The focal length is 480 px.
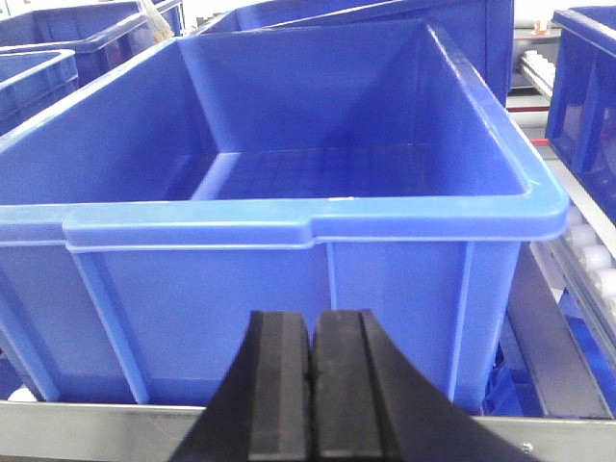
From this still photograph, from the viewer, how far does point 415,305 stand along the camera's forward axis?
0.837ft

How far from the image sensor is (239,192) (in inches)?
23.77

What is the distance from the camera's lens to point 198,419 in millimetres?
76

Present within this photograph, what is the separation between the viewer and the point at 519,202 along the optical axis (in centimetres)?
21.6

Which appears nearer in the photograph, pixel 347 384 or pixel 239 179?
pixel 347 384

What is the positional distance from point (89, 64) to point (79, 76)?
0.077ft

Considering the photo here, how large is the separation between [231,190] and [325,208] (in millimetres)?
401

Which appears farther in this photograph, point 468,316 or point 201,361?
point 201,361

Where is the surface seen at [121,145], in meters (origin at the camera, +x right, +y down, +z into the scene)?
(-0.186, -0.070, 0.479)

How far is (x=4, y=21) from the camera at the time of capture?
1.033 m

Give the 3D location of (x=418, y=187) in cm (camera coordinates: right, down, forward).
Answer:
(13.2, -3.4, 56.8)

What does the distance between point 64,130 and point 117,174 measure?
8.7cm

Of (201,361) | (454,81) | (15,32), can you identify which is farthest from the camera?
(15,32)

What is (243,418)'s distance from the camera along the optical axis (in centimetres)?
7.5

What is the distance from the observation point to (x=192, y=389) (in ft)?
1.019

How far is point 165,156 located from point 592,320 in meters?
0.483

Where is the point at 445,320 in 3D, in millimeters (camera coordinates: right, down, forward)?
(75, 58, 260)

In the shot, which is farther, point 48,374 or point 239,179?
point 239,179

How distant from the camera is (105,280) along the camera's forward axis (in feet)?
0.850

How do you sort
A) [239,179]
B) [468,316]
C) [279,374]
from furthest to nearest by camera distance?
[239,179] > [468,316] > [279,374]

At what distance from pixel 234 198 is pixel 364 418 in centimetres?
52.3

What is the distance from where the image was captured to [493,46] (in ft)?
2.083

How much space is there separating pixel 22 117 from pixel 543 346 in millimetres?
551
